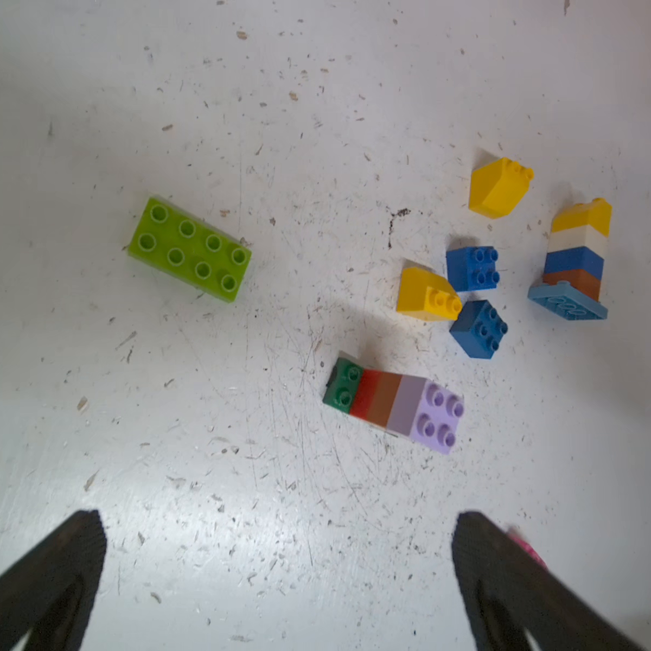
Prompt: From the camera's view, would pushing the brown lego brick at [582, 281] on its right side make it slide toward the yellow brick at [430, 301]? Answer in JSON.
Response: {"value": "yes"}

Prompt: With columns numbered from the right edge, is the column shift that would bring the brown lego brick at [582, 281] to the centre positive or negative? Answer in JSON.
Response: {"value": "positive"}

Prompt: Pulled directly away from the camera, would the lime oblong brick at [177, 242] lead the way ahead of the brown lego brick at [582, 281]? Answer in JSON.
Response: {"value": "no"}

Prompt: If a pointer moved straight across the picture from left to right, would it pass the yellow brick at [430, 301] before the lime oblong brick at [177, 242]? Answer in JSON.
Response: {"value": "no"}

